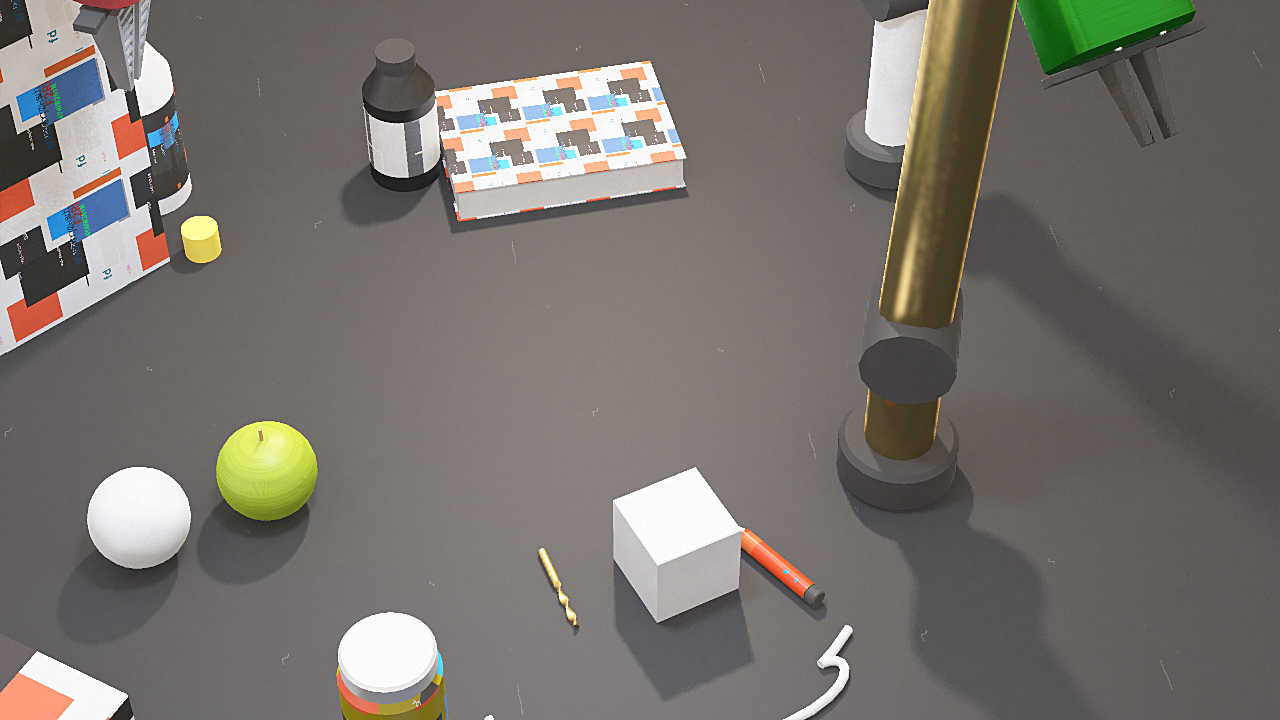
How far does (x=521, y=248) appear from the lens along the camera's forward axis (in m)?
1.73

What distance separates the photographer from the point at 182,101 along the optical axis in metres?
1.85

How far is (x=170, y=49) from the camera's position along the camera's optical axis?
1.90 m

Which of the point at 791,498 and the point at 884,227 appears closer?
the point at 791,498

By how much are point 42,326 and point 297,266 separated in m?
0.19

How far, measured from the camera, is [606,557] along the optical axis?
4.992 feet

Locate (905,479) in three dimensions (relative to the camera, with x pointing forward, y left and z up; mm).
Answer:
(1526, -178, -80)

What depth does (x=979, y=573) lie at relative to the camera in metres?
1.51

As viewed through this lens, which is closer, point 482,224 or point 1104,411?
point 1104,411

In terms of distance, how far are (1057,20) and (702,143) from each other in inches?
19.13

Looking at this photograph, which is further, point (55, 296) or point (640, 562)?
point (55, 296)

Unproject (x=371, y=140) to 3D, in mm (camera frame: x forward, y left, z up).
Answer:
(1752, 206, 169)

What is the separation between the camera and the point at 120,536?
1470mm

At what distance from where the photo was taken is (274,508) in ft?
4.96

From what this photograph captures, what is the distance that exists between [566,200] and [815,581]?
0.41 m

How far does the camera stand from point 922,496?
5.051 feet

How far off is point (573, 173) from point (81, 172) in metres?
0.37
